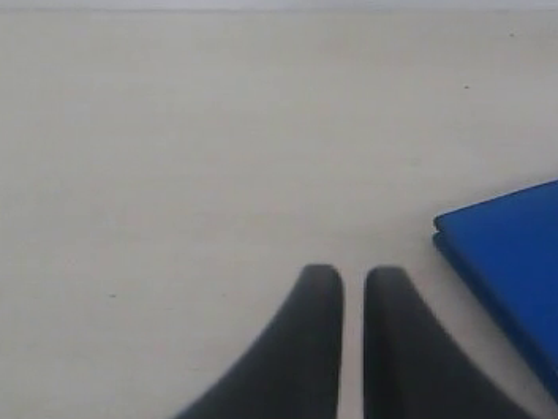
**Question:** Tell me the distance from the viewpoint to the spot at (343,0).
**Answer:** 66.7 cm

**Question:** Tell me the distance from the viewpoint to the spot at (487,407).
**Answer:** 7.6 cm

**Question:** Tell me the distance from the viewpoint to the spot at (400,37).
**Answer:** 62.4 cm

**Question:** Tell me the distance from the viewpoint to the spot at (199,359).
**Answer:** 36.6 cm

